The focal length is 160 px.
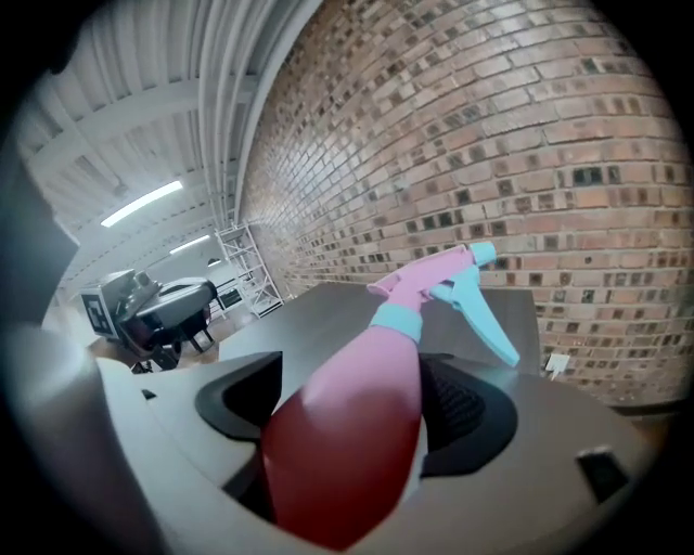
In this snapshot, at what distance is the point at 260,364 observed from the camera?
0.210ft

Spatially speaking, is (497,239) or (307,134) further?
(307,134)

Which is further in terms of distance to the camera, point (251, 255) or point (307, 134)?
point (251, 255)

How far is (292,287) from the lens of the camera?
242.8 cm

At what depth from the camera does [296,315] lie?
805 mm

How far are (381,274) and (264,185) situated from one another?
65.19 inches

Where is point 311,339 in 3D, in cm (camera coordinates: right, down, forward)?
(-13.0, 24.2, 56.6)

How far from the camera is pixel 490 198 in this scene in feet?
1.272

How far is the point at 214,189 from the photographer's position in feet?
7.735

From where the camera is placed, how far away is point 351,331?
0.541m

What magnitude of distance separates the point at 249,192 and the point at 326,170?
1.912 meters

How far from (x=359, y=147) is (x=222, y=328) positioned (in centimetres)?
444.0

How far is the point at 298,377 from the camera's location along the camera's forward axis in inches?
15.92

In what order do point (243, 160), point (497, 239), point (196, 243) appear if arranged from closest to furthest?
point (497, 239)
point (243, 160)
point (196, 243)

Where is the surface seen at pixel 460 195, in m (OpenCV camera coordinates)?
(0.383, -0.266, 0.455)

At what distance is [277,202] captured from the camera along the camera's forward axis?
1.520 m

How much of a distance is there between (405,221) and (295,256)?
1.380 metres
